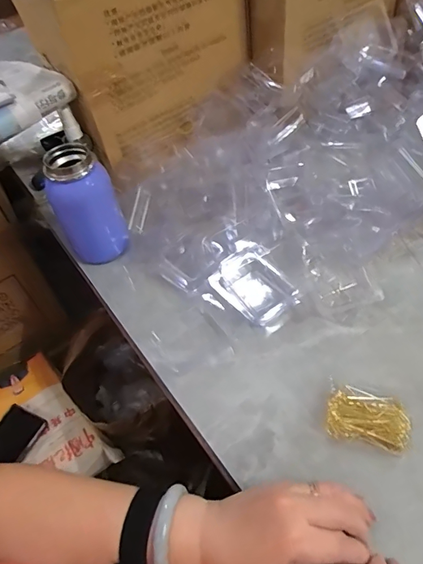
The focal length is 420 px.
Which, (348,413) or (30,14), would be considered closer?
(348,413)

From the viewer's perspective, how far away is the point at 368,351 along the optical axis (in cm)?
43.9

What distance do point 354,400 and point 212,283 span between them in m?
0.20

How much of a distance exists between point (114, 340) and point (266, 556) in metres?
0.56

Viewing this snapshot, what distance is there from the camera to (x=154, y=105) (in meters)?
0.61

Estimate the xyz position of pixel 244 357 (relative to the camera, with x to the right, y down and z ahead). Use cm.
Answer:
(3.6, 8.2, 45.4)

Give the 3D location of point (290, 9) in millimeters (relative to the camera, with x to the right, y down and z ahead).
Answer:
(113, -387, 581)

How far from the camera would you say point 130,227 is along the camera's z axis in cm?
55.1

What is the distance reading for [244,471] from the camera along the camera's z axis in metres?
0.37

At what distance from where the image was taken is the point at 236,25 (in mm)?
608

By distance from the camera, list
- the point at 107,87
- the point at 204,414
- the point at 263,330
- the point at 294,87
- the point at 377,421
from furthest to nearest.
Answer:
the point at 294,87, the point at 107,87, the point at 263,330, the point at 204,414, the point at 377,421

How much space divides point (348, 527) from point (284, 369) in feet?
0.52

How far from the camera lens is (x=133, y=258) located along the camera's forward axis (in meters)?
0.55

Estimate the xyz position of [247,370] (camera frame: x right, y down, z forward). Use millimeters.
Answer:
(39, 94, 442)

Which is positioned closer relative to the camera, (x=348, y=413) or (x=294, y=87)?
(x=348, y=413)

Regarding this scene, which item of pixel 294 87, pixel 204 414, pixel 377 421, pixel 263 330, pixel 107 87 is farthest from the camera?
pixel 294 87

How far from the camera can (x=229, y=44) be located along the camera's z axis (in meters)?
0.62

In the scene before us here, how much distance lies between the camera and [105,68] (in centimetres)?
54.1

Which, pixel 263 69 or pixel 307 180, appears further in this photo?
pixel 263 69

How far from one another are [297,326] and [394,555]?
222 millimetres

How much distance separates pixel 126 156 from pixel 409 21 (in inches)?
19.96

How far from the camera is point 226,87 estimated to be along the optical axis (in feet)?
2.17

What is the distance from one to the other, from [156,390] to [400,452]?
50.5 cm
